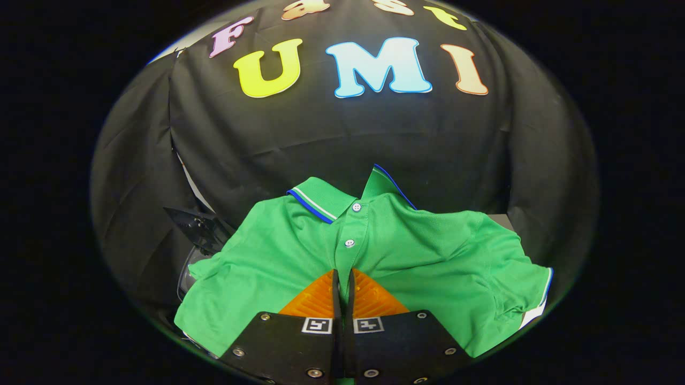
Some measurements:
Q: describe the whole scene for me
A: a green short-sleeved shirt with striped collar edges is spread out, with a black and orange gripper carrying two square markers reaching in from the bottom. behind it hangs black fabric decorated with colorful cut-out letters. the round fisheye view is surrounded by black.
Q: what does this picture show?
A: a fisheye view from a gripper of a green polo shirt laid out in front of a black cloth backdrop with colorful letters on it.
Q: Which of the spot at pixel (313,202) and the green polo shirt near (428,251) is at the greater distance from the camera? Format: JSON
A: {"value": "spot at pixel (313,202)"}
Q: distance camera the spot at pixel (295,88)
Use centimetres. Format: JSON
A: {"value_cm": 54.4}
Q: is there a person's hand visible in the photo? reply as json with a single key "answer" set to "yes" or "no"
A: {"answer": "no"}
